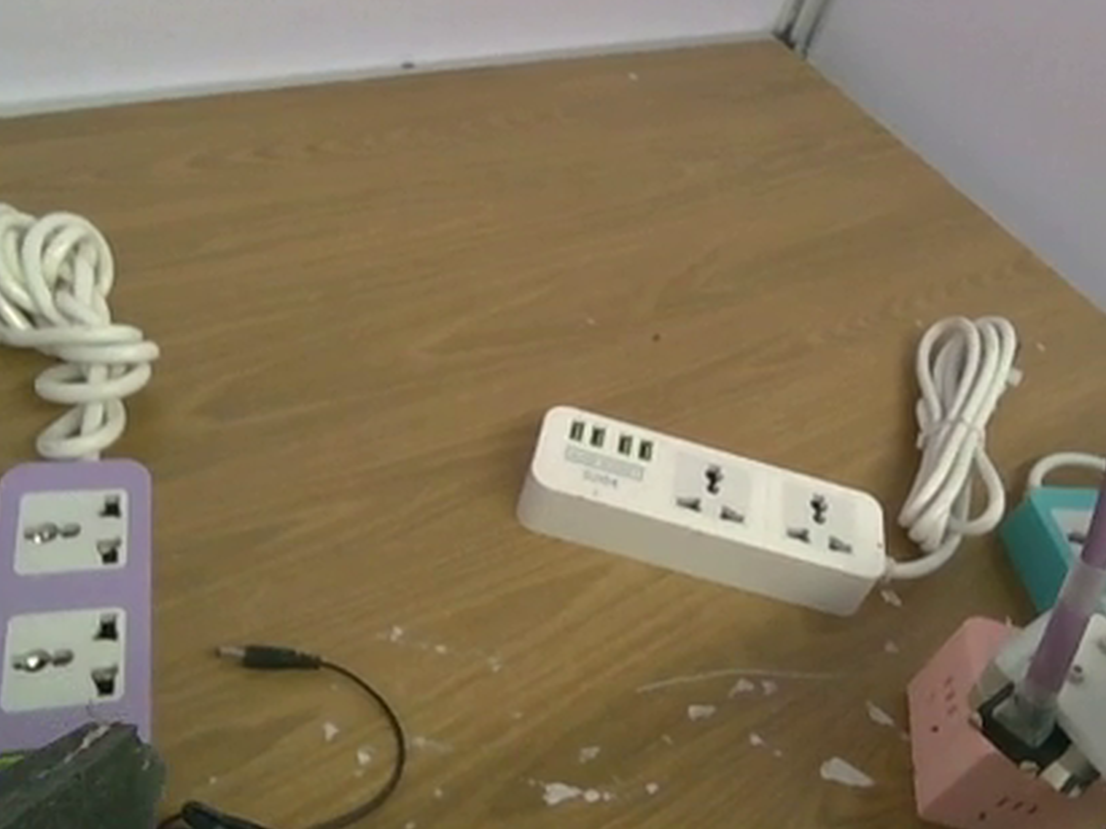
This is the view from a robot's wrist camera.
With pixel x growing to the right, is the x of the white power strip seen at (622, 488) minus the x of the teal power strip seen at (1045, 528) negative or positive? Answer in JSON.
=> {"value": "negative"}
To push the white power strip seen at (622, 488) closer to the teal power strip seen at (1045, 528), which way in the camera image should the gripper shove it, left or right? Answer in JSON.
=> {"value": "right"}
